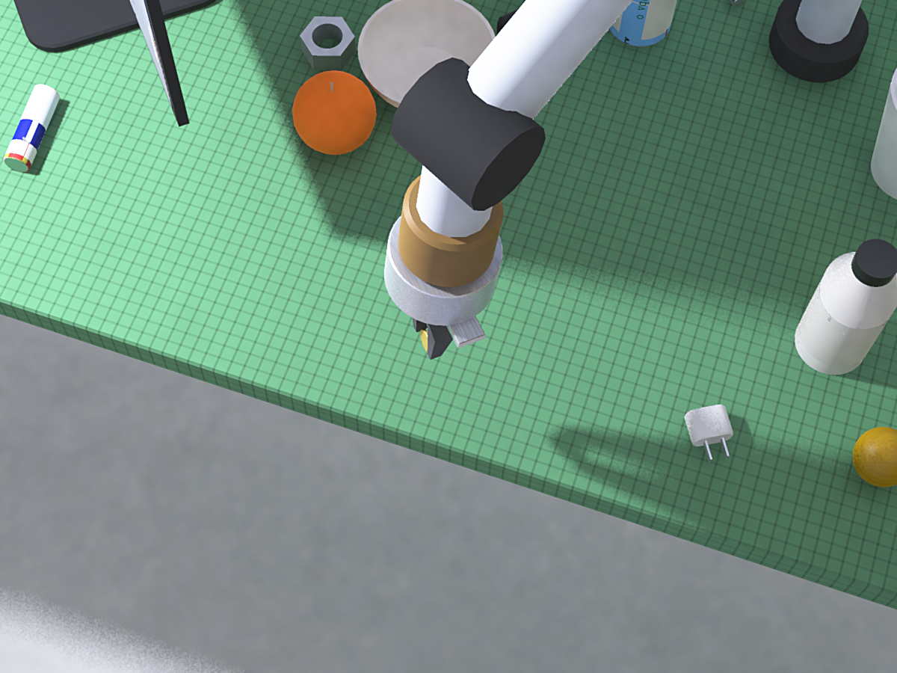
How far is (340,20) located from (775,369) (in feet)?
1.465

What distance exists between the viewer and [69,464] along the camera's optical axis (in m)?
1.966

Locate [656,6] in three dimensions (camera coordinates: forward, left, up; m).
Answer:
(1.206, -0.165, 0.261)

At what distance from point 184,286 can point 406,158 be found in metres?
0.202

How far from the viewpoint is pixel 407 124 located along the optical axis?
0.817m

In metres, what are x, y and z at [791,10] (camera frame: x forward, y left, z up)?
(1.233, -0.277, 0.263)

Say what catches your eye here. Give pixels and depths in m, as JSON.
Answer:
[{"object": "battery", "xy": [31, 128], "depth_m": 1.191}, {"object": "bowl", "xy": [418, 42], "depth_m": 1.248}]

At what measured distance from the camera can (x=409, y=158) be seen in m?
1.208

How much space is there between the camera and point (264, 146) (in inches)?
47.68

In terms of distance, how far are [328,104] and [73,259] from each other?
228 millimetres

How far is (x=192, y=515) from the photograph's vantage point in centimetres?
193.9

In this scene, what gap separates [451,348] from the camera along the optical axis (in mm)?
1138

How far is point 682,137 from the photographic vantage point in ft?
4.005

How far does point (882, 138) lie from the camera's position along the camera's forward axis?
1160 millimetres

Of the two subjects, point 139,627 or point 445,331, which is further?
point 139,627

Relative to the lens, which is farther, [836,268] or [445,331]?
[836,268]

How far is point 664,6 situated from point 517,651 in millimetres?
930

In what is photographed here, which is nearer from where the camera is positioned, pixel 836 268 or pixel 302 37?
pixel 836 268
